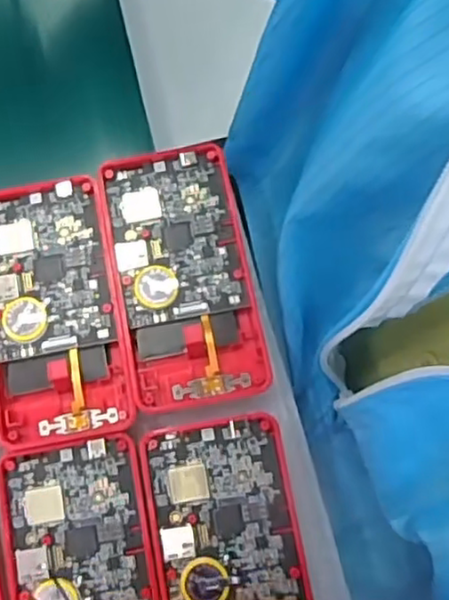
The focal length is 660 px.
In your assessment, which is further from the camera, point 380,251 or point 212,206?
point 212,206

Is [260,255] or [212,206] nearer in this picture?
[212,206]

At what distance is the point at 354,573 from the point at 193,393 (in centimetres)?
13.5

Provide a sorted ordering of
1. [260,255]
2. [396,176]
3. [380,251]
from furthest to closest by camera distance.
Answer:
[260,255]
[380,251]
[396,176]

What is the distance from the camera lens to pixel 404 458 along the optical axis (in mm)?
249

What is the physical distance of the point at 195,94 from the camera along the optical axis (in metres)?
0.84

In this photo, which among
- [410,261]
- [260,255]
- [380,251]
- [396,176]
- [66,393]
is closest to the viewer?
[410,261]

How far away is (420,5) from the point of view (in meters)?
0.21

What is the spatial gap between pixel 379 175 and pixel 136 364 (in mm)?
133

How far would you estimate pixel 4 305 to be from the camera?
299 millimetres

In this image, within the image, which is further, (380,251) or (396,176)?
(380,251)

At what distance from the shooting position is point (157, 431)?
291mm

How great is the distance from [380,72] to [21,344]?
186 mm

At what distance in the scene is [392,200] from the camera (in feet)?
0.80

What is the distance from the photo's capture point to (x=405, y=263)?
211 mm

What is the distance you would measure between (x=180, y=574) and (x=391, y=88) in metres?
0.21

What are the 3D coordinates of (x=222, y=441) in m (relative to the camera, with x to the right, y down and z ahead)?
(-0.001, 0.063, 0.295)

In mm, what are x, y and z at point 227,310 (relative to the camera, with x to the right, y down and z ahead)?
(0, 5, 306)

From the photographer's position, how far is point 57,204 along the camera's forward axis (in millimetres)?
316

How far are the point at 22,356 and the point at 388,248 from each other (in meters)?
0.16

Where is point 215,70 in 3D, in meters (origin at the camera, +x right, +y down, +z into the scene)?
(-0.013, -0.286, 0.836)

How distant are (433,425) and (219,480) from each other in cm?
9.9

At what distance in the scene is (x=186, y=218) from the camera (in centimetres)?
31.7
